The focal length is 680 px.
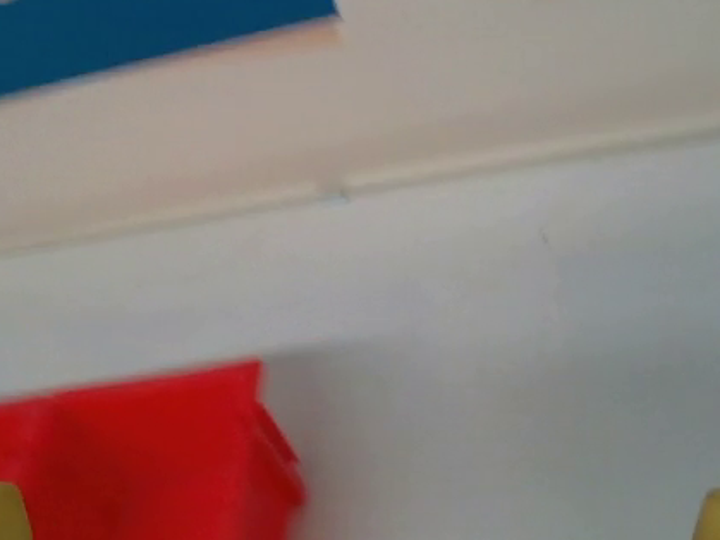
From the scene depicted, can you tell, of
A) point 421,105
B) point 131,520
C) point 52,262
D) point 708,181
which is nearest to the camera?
point 131,520

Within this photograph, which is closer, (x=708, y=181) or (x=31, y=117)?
(x=708, y=181)

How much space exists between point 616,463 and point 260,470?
173 mm

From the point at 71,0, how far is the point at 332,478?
37.4cm

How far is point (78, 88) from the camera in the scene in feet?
1.711

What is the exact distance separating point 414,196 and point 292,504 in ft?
0.865

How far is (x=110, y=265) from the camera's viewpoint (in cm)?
56.8

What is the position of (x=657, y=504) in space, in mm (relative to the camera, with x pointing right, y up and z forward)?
(138, -109, 311)

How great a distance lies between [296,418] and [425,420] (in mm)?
78

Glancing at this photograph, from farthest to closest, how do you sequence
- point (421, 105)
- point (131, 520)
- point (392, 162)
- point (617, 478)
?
point (392, 162)
point (421, 105)
point (131, 520)
point (617, 478)

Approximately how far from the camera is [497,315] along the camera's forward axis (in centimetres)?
41.9

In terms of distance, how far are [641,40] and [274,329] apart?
1.047ft

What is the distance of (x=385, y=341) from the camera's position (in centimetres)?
42.7

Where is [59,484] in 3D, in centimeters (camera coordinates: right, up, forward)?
(-14.8, -10.5, 32.7)

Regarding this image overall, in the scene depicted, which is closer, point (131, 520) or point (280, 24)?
point (131, 520)

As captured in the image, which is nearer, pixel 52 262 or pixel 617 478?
pixel 617 478

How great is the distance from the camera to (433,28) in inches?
18.45

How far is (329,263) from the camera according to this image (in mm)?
497

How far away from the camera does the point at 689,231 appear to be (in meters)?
0.429

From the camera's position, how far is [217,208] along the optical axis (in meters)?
0.586

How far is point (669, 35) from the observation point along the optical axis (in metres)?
0.459

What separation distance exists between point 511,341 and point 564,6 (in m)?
0.228

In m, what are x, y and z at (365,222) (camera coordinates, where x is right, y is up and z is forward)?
(0.004, 0.036, 0.520)
